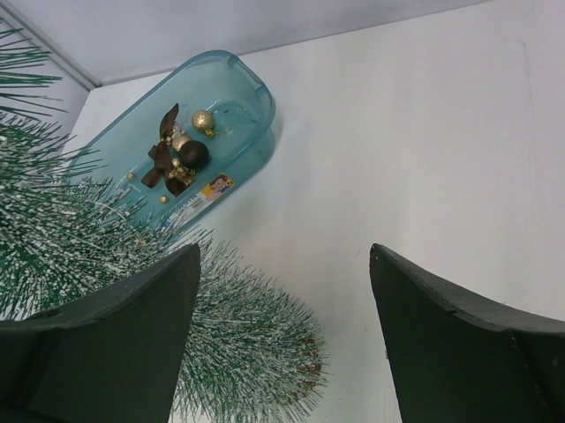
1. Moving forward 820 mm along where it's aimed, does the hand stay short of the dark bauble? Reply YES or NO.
NO
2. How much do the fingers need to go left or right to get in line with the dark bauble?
145 mm to the left
